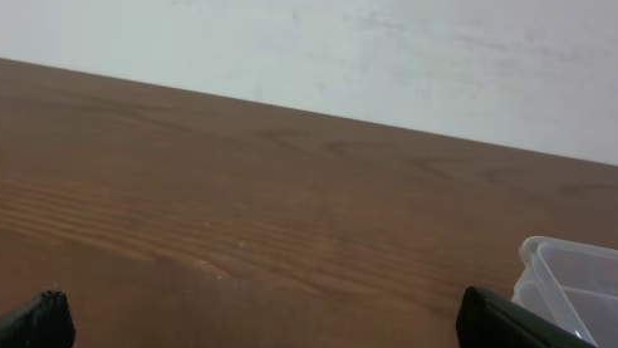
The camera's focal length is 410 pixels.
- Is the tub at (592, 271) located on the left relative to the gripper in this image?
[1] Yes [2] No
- 2
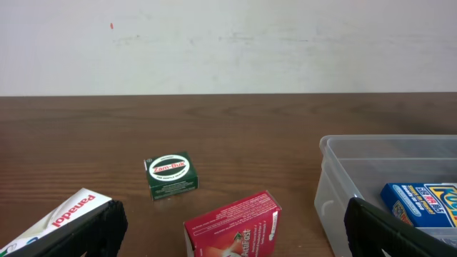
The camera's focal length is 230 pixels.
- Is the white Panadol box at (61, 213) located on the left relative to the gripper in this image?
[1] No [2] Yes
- 2
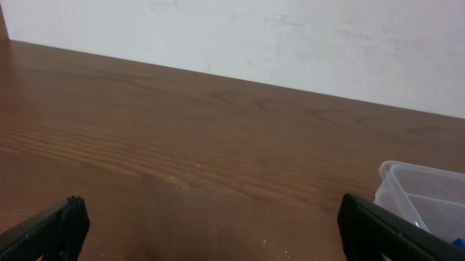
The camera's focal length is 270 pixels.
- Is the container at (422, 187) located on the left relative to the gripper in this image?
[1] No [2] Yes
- 1
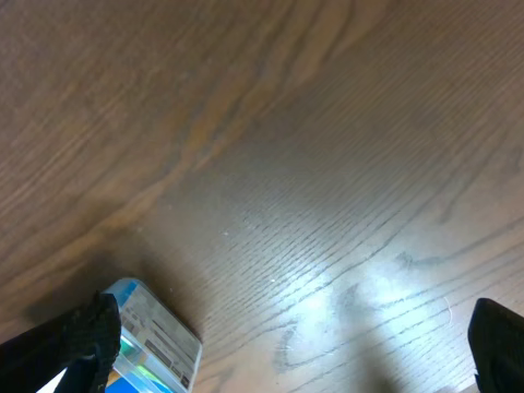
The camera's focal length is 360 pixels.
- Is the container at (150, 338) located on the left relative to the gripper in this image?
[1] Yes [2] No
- 1
